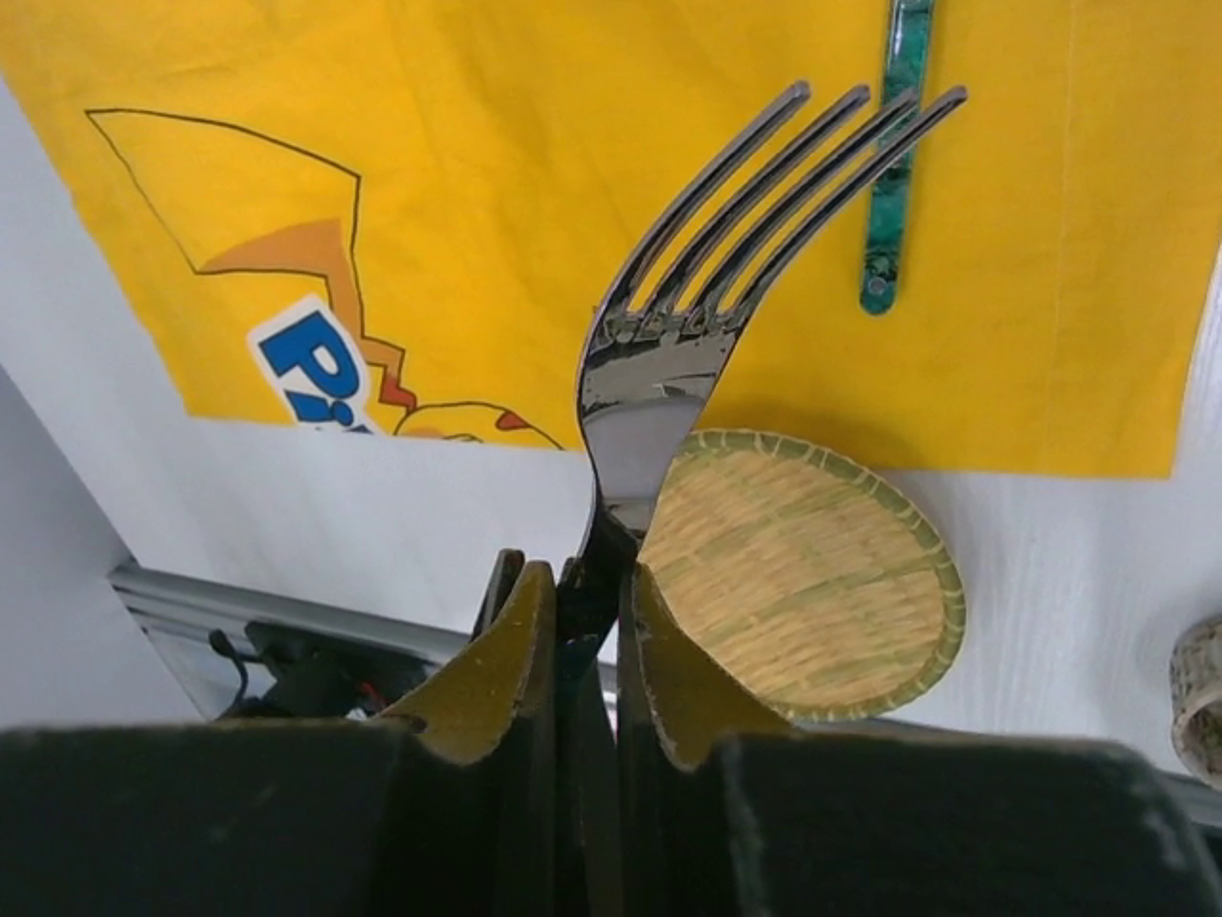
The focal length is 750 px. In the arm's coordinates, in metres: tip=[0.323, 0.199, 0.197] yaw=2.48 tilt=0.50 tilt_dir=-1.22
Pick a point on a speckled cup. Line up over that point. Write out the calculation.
Speckled cup: at (1198, 650)
Going straight down, the gripper lands at: (592, 566)
Gap right in the image ~ 0.179 m
Gap up in the image ~ -0.119 m
Image right, in the arm's axes = (cos(yaw), sin(yaw)) = (cos(2.48), sin(2.48)) = (-0.789, 0.614)
Image up, in the arm's axes = (-sin(yaw), cos(yaw)) = (-0.614, -0.789)
Move = gap right * image right + gap up * image up = 0.179 * (-0.789, 0.614) + (-0.119) * (-0.614, -0.789) = (-0.068, 0.204) m
New position = tip + move = (0.323, 0.199) + (-0.068, 0.204) = (0.255, 0.403) m
Length of the move = sqrt((-0.068)**2 + 0.204**2) = 0.215 m
Lined up to begin with (within 0.02 m)? 0.215 >= 0.02, so no
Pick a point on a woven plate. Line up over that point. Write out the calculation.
Woven plate: at (795, 564)
Going straight down, the gripper lands at: (592, 566)
Gap right in the image ~ 0.022 m
Gap up in the image ~ -0.142 m
Image right, in the arm's axes = (cos(yaw), sin(yaw)) = (cos(2.48), sin(2.48)) = (-0.789, 0.614)
Image up, in the arm's axes = (-sin(yaw), cos(yaw)) = (-0.614, -0.789)
Move = gap right * image right + gap up * image up = 0.022 * (-0.789, 0.614) + (-0.142) * (-0.614, -0.789) = (0.070, 0.126) m
New position = tip + move = (0.323, 0.199) + (0.070, 0.126) = (0.393, 0.325) m
Length of the move = sqrt(0.070**2 + 0.126**2) = 0.144 m
Lined up to begin with (within 0.02 m)? 0.144 >= 0.02, so no
